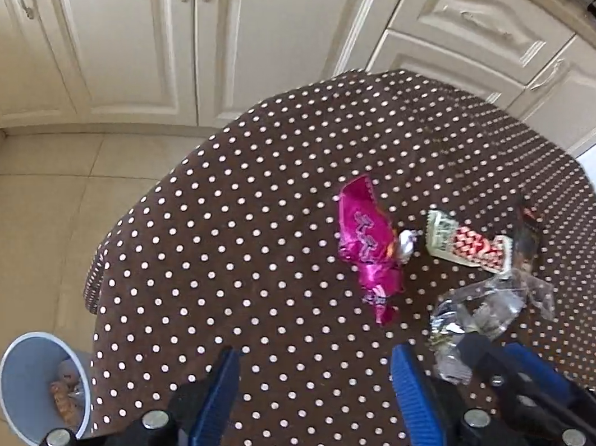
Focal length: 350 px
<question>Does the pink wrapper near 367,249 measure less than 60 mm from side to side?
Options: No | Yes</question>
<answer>Yes</answer>
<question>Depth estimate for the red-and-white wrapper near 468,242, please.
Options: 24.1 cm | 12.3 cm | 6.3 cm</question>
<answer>24.1 cm</answer>
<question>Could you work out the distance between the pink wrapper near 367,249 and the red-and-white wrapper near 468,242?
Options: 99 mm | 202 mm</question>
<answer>99 mm</answer>
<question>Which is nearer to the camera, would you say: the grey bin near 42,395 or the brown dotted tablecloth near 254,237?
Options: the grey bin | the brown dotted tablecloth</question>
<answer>the brown dotted tablecloth</answer>
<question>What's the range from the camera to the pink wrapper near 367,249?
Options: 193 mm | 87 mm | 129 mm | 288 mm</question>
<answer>193 mm</answer>
